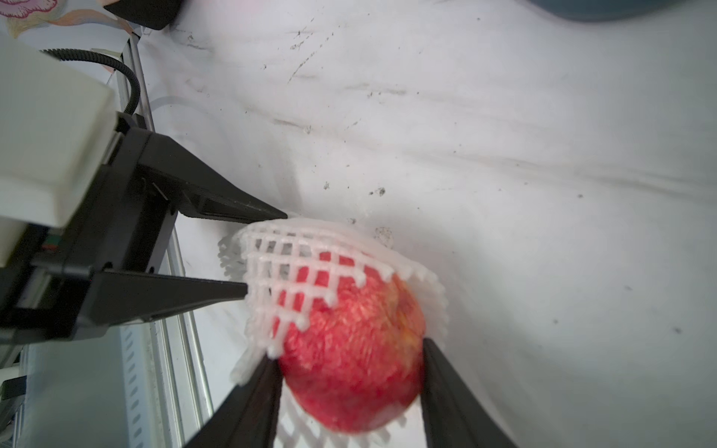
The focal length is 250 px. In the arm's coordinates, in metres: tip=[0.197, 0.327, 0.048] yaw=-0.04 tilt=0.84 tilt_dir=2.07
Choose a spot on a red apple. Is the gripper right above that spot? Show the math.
Red apple: pixel (348, 369)
Where the gripper would land: (352, 358)
Error right in the picture ≈ 0.011 m
Error up in the picture ≈ 0.003 m
Picture right, in the arm's axes = (cos(yaw), sin(yaw)) = (cos(-0.04), sin(-0.04)) = (0.999, -0.040)
Picture up, in the arm's axes = (-sin(yaw), cos(yaw)) = (0.040, 0.999)
Move = error right * picture right + error up * picture up = 0.011 * (0.999, -0.040) + 0.003 * (0.040, 0.999) = (0.011, 0.003) m
Goal = tip + move = (0.197, 0.327) + (0.011, 0.003) = (0.208, 0.330) m
Distance to move = sqrt(0.011^2 + 0.003^2) = 0.011 m
Lined up (within 0.02 m)? 0.011 < 0.02, so yes
